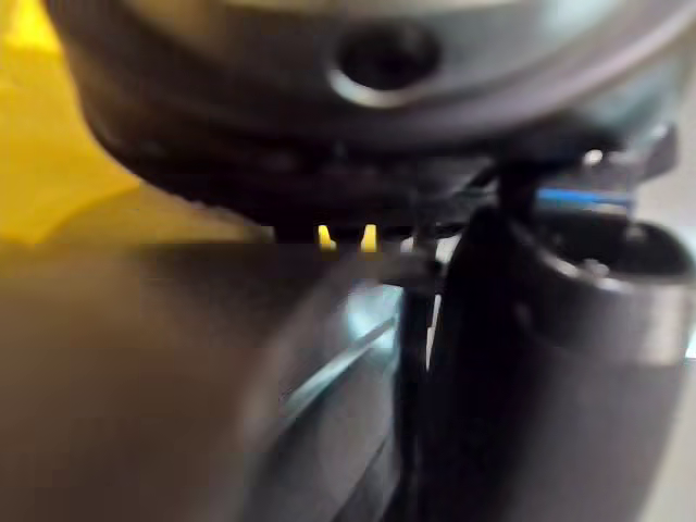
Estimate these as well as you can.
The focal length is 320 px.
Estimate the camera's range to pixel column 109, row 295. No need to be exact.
Depth: 6 cm.
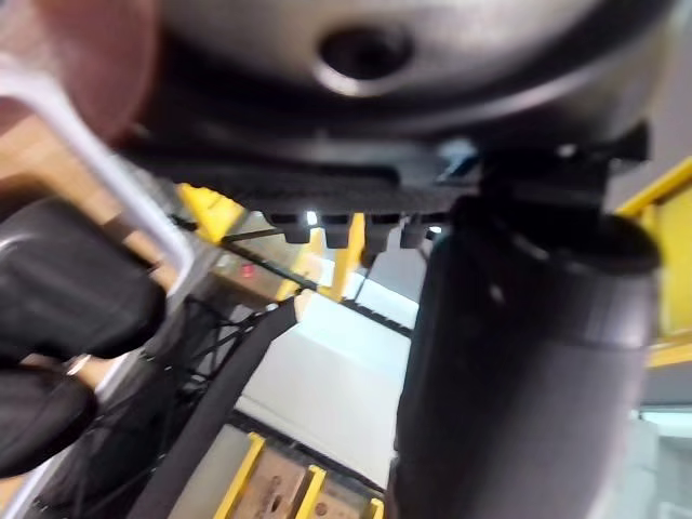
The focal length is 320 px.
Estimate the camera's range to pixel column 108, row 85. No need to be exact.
Depth: 4 cm.
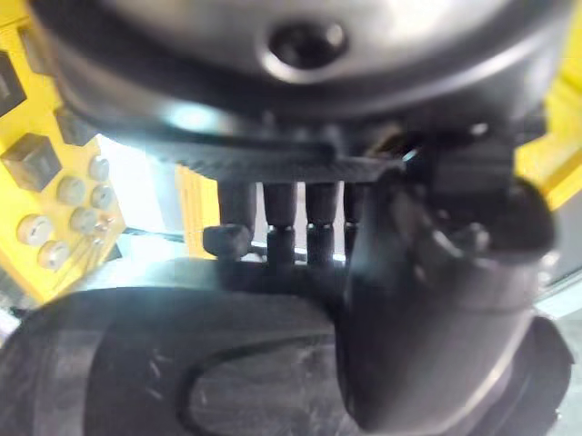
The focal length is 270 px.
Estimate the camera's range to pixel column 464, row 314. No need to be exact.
Depth: 5 cm.
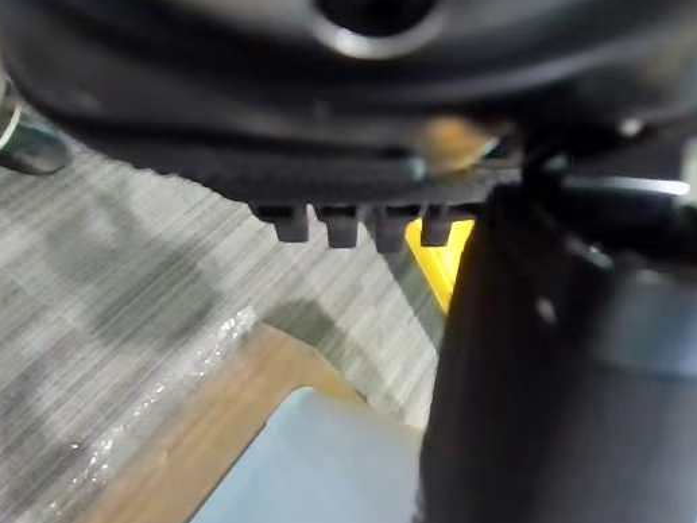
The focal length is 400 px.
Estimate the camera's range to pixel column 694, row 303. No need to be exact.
Depth: 4 cm.
